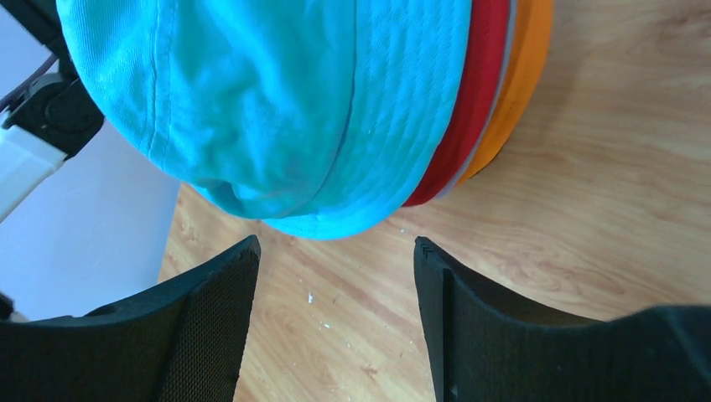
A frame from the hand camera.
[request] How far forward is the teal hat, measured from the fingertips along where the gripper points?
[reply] Still 4.5 cm.
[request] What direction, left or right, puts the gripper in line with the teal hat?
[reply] Left, that's it.
